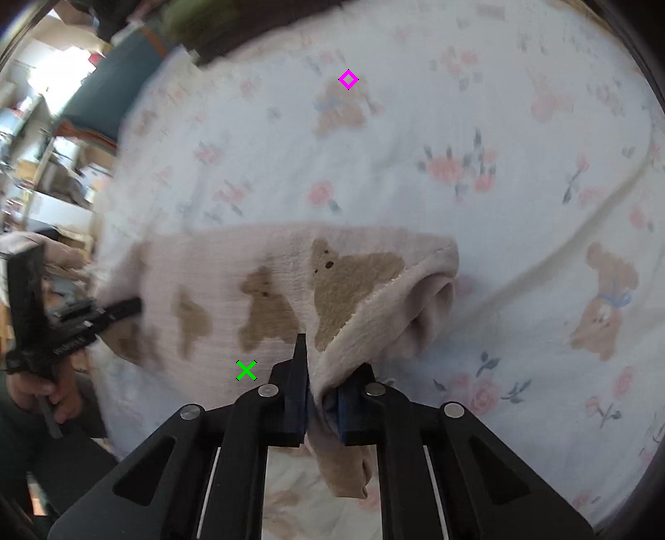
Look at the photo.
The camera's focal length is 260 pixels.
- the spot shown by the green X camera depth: 14.9 centimeters.
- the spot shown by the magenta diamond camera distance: 17.5 centimeters.
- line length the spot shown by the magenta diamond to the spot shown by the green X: 24.4 centimeters.
